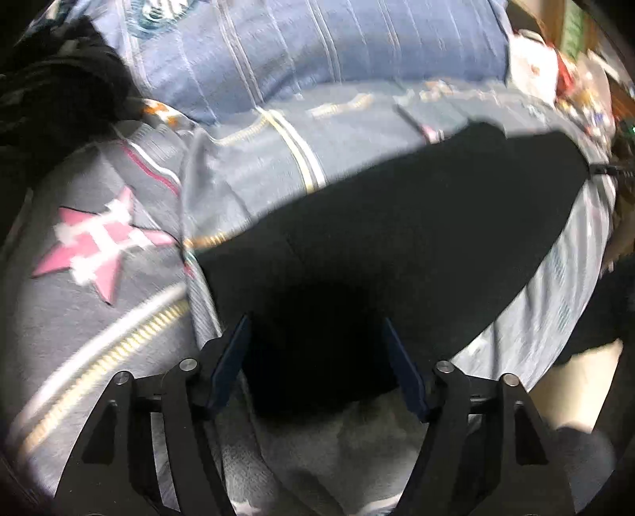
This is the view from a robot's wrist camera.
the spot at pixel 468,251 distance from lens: 13.8 centimetres.
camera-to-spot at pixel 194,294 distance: 12.2 centimetres.
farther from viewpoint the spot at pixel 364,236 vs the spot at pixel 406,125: The spot at pixel 406,125.
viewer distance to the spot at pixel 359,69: 36.4 centimetres.
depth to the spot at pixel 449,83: 38.2 centimetres.
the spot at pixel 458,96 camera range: 30.5 centimetres.
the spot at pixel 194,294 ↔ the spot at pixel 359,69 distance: 48.3 centimetres.
